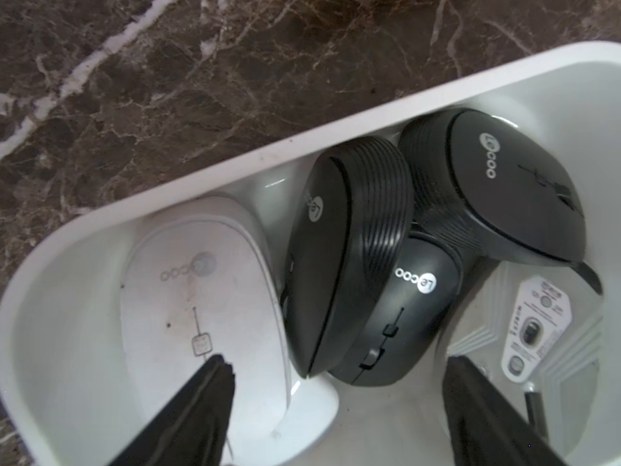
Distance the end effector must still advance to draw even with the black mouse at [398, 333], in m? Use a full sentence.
Moving straight along its axis, the tool tip reaches the level of the black mouse at [398, 333] after 0.043 m.

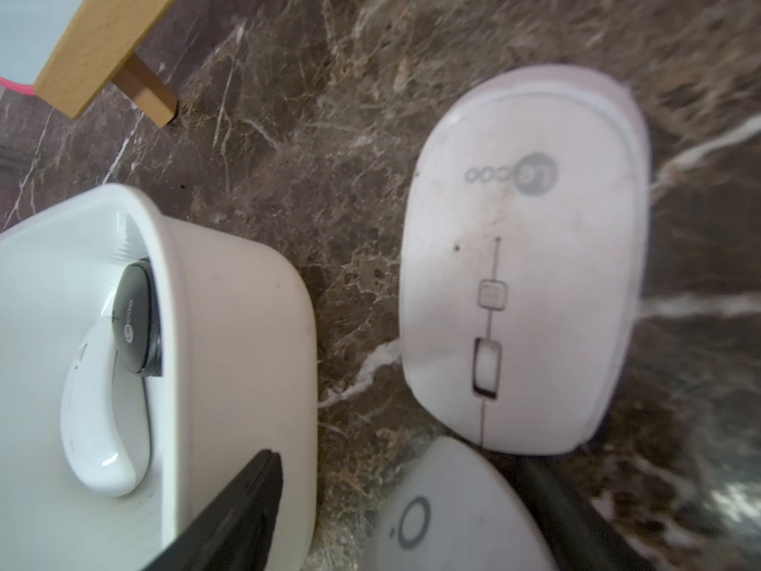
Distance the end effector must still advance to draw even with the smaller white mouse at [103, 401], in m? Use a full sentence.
Moving straight along its axis, the tool tip reaches the level of the smaller white mouse at [103, 401] after 0.077 m.

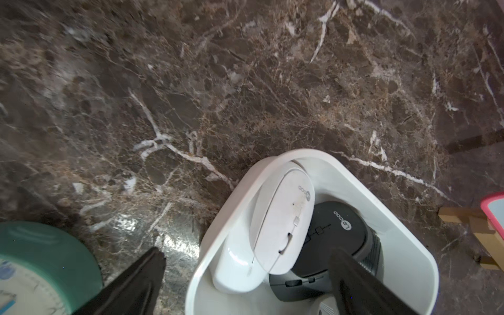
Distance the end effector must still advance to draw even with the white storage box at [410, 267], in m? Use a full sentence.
Moving straight along its axis, the tool tip reaches the level of the white storage box at [410, 267] after 0.056 m.

